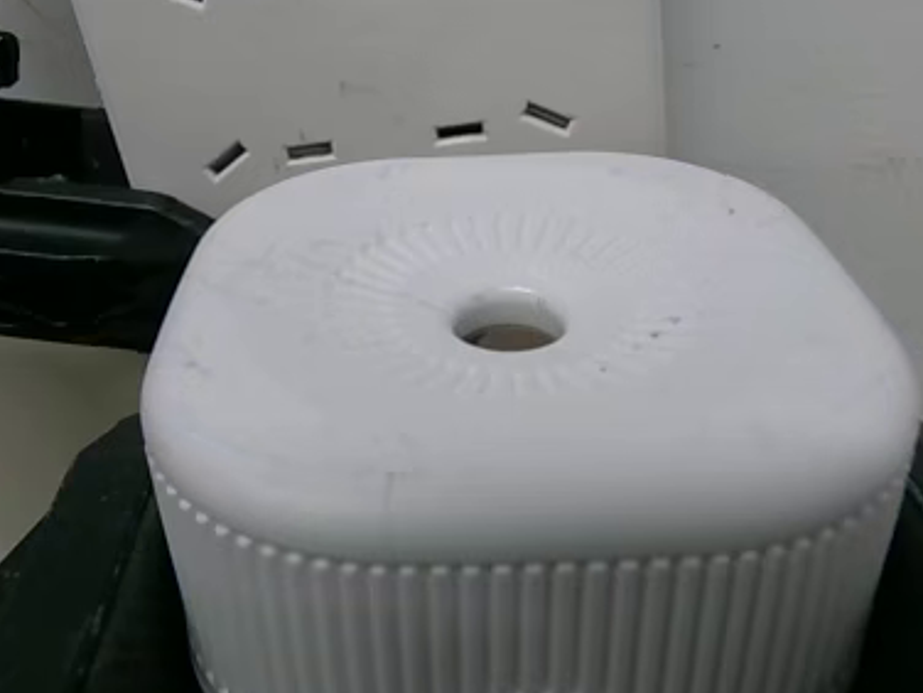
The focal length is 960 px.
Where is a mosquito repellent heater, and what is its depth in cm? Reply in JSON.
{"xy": [526, 379], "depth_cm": 6.7}
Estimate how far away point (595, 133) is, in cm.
14.2
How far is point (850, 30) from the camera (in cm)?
16.3
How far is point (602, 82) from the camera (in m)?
0.138
